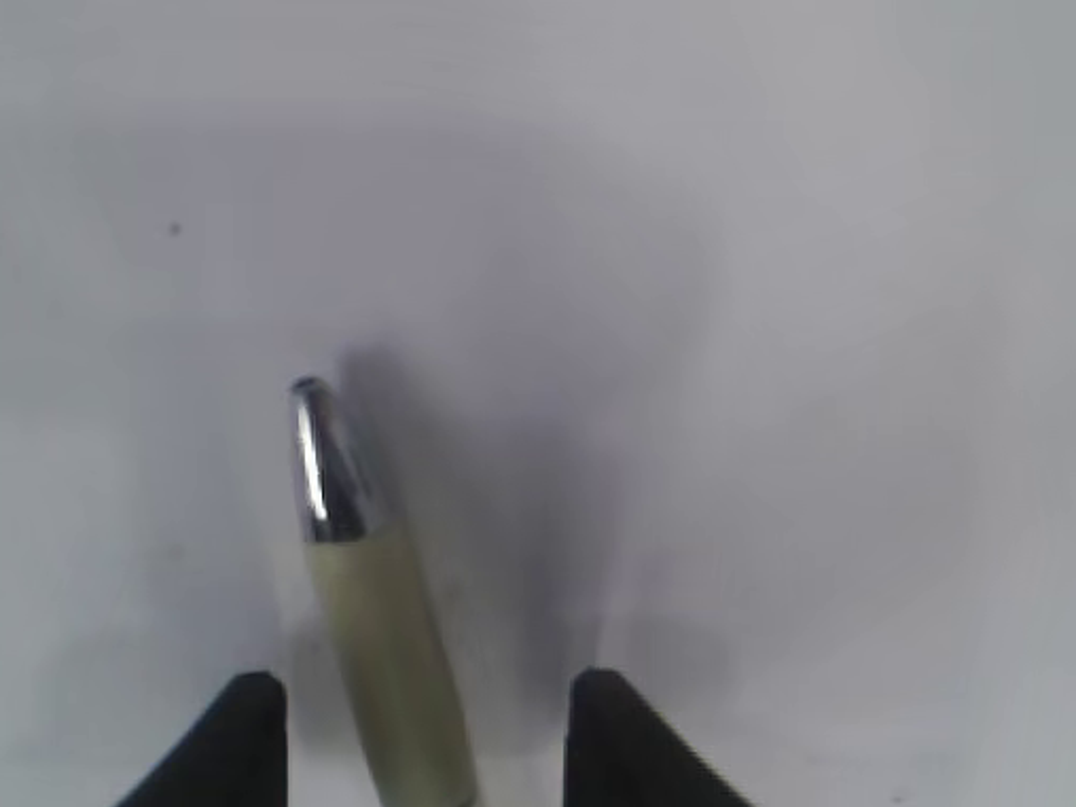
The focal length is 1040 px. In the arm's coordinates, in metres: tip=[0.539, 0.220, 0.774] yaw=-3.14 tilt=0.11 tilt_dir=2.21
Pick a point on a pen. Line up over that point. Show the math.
Pen: pixel (367, 615)
Spot straight below the gripper: (429, 748)
Offset right in the image: about -0.008 m
Offset up in the image: about 0.019 m
Image right, in the arm's axes = (cos(yaw), sin(yaw)) = (cos(-3.14), sin(-3.14)) = (-1.000, -0.002)
Image up, in the arm's axes = (-sin(yaw), cos(yaw)) = (0.002, -1.000)
Move = offset right * image right + offset up * image up = -0.008 * (-1.000, -0.002) + 0.019 * (0.002, -1.000) = (0.008, -0.019) m
New position = tip + move = (0.539, 0.220) + (0.008, -0.019) = (0.547, 0.201) m
Distance to move = sqrt(0.008^2 + (-0.019)^2) = 0.021 m
Lined up already (within 0.02 m)? 0.021 >= 0.02, so no
